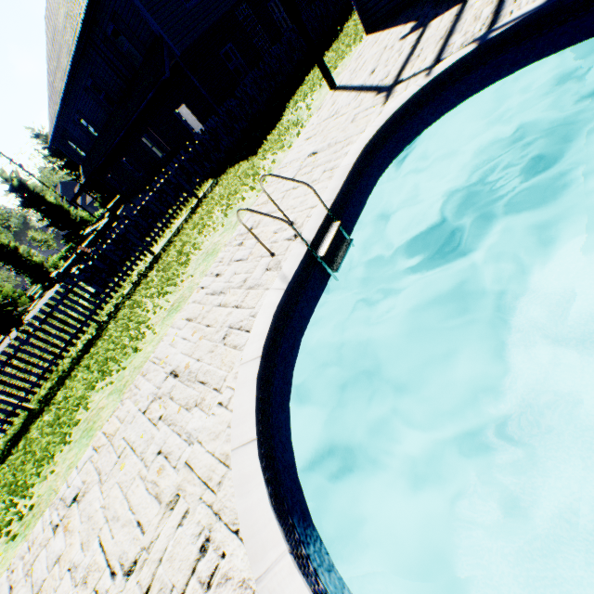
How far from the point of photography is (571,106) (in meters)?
4.92

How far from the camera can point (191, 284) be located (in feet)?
20.7

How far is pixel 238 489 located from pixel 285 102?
11783mm

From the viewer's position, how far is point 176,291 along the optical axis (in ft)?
21.6

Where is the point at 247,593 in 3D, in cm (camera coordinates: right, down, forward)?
(-35, 208, 208)

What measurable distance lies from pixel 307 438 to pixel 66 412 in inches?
222

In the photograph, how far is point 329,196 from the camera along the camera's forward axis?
4645 millimetres

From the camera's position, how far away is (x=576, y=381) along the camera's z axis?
3.62 meters

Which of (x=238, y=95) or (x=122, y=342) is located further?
(x=238, y=95)

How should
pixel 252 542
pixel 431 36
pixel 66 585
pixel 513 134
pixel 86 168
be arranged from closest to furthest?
pixel 252 542
pixel 66 585
pixel 513 134
pixel 431 36
pixel 86 168

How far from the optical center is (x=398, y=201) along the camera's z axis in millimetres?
5848

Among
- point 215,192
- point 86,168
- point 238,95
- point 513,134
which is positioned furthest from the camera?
point 86,168

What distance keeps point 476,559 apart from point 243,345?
3.54 metres

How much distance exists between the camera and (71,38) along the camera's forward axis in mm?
15609

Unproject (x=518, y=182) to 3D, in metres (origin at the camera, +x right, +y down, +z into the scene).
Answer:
(4.34, -2.25, 5.83)

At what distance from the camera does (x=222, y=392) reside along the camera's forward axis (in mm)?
3527

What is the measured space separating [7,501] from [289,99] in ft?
42.5

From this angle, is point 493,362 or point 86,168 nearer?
point 493,362

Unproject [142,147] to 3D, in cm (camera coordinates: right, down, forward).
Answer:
(-1054, -1022, 2025)

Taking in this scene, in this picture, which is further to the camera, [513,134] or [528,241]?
[513,134]

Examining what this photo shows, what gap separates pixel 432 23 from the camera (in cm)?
650

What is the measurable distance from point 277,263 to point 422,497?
374 cm

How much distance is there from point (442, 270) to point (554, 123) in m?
3.10
